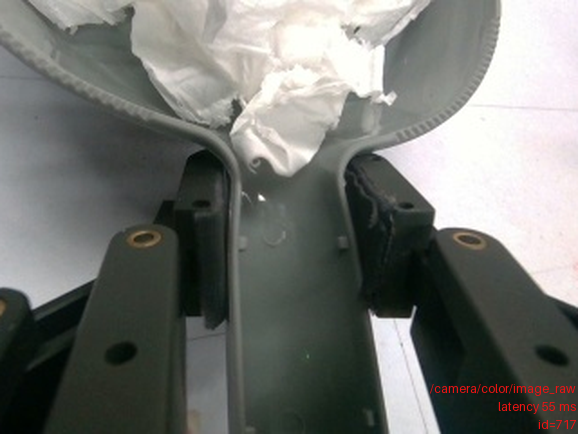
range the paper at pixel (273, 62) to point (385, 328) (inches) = 4.0
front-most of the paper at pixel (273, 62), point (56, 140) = paper at pixel (273, 62)
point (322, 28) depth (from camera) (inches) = 4.2
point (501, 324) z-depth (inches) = 2.3
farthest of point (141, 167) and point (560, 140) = point (560, 140)
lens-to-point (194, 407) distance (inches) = 4.4
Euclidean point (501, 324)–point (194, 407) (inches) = 3.5
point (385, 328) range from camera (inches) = 5.8
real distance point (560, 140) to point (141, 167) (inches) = 9.2
